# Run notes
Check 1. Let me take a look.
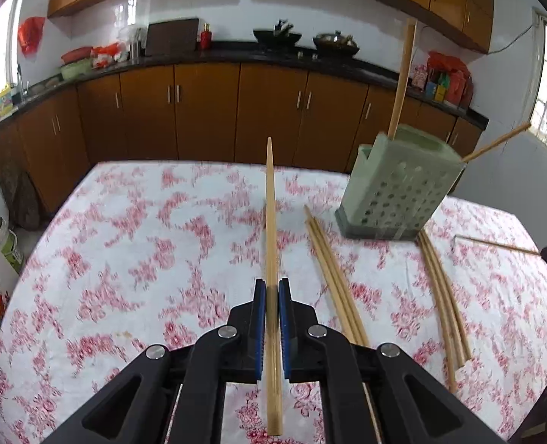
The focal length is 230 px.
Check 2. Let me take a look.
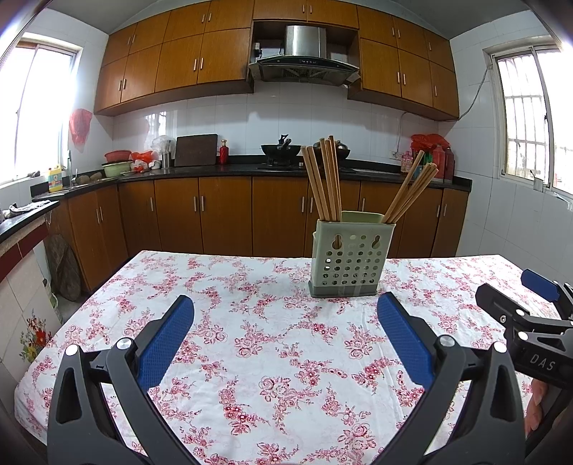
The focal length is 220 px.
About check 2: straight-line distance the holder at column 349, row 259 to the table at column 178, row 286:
31.6 centimetres.
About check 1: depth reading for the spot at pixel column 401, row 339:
19.2 centimetres.
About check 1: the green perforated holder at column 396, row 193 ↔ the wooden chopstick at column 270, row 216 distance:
16.5 centimetres.
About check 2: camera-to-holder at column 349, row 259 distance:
35.4 centimetres.
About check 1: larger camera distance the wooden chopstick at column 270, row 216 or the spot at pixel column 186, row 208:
The spot at pixel column 186, row 208.
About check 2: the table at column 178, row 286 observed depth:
37.9 centimetres.
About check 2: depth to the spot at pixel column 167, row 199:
144.5 centimetres.
